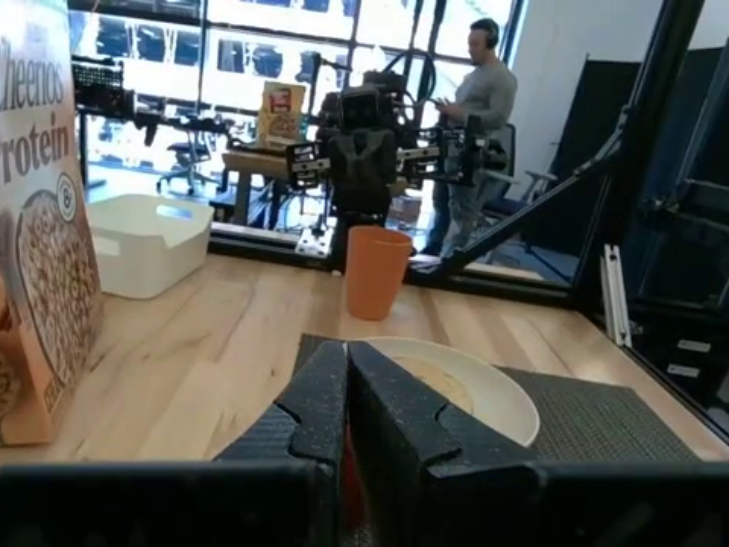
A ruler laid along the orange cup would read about 11.6cm.
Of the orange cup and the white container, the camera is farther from the white container.
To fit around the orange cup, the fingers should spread 6.9cm.
